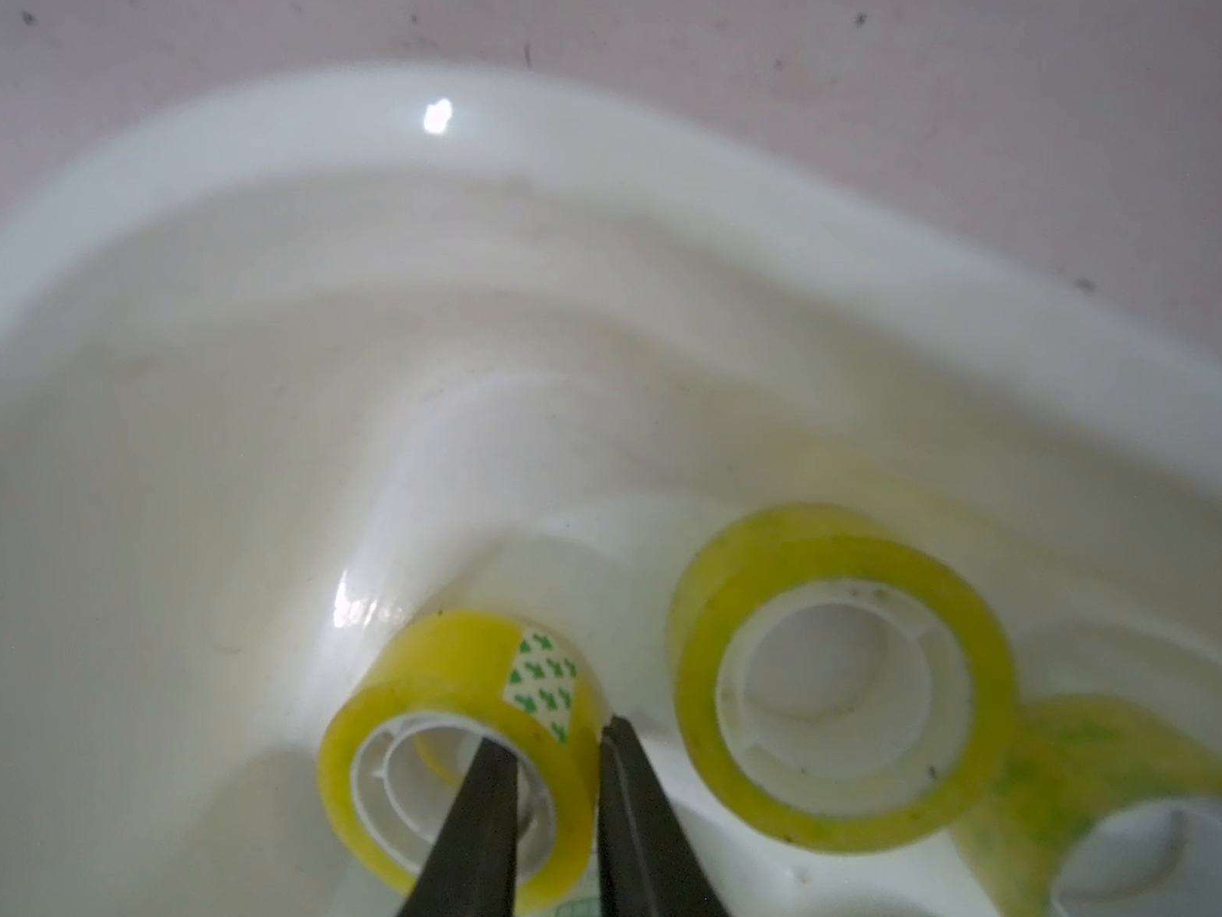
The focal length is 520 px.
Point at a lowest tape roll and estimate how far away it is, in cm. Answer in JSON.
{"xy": [845, 689], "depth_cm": 9.7}
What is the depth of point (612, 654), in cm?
10.4
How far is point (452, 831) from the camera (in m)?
0.07
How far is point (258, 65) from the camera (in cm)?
9.9
